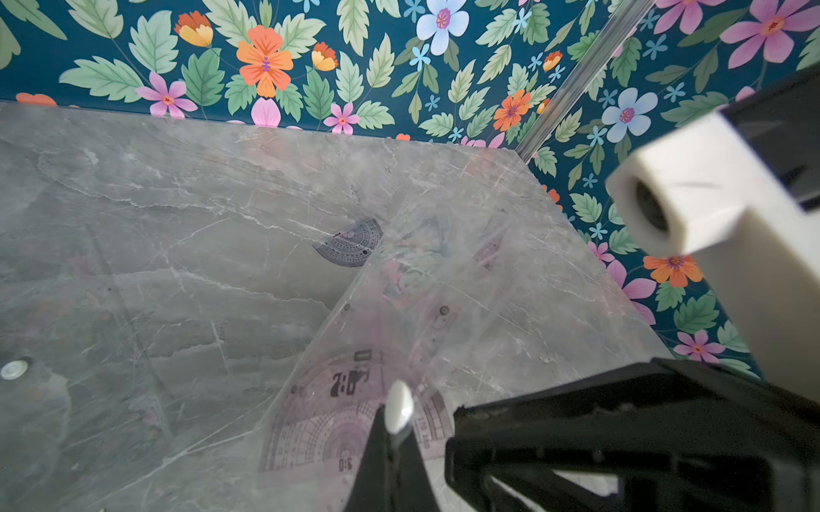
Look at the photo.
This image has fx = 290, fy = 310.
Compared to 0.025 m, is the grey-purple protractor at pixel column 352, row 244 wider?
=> Yes.
